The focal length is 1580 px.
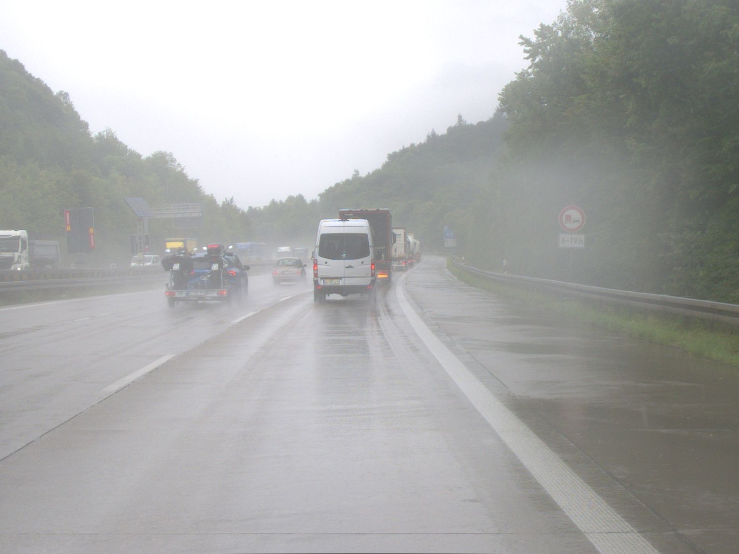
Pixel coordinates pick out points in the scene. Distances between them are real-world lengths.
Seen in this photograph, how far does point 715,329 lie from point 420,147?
1823 cm

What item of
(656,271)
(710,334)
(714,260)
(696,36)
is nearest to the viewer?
(710,334)

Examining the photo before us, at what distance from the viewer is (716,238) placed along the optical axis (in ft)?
139

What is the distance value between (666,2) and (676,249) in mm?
9877

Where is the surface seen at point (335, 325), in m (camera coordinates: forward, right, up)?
(48.57, -1.05, -1.47)

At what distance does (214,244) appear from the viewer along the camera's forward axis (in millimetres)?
44670

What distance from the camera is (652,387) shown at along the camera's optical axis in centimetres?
4394

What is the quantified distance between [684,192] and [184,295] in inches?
553

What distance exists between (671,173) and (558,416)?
7.49 metres

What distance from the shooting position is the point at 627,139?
53.5 metres

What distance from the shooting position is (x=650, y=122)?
43.9 metres

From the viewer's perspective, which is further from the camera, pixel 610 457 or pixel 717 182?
pixel 610 457

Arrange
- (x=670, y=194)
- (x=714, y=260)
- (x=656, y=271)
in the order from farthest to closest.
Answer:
(x=656, y=271), (x=670, y=194), (x=714, y=260)

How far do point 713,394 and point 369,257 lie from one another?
37.0 feet

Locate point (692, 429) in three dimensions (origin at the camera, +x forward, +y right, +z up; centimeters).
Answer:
(4393, 893, -418)

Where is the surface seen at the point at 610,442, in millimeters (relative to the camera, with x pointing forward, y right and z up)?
(43983, 6686, -4568)

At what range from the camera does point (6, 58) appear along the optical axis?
44.8m

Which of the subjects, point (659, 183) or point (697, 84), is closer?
point (697, 84)

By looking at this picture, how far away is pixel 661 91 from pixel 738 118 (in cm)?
563

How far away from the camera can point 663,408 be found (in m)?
43.8

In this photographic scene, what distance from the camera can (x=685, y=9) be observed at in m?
36.6

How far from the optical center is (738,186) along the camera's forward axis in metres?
38.7

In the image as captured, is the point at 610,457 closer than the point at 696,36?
No
